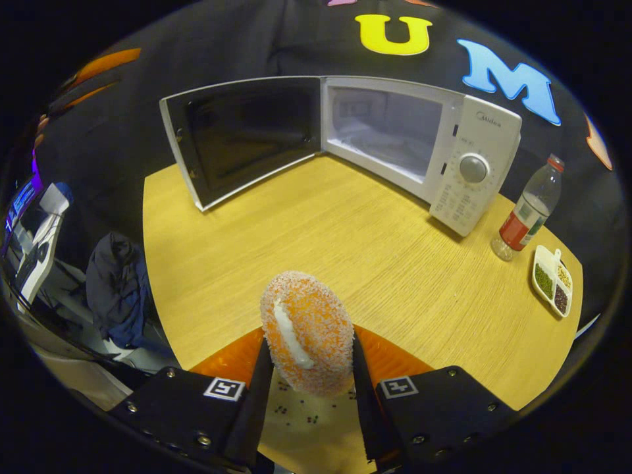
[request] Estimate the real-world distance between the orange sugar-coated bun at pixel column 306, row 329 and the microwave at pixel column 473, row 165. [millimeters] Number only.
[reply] 296
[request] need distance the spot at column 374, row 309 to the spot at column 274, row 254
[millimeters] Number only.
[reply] 165
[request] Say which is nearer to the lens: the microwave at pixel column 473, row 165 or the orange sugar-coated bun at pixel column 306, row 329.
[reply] orange sugar-coated bun
